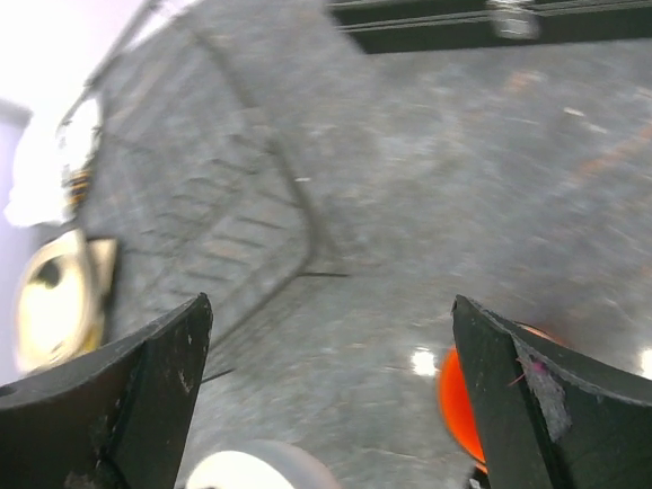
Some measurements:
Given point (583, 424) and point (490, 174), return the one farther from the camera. Point (490, 174) is more distant.
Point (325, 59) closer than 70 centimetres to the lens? Yes.
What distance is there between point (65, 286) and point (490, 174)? That's roughly 61.5 centimetres.
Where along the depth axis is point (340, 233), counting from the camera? Estimated at 44.9 centimetres.
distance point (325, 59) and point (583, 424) Straight line: 49.7 centimetres.
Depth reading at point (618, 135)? It's roughly 32.7 centimetres from the lens.
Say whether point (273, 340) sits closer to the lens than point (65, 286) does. Yes.
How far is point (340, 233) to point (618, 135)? Close to 25.2 centimetres.
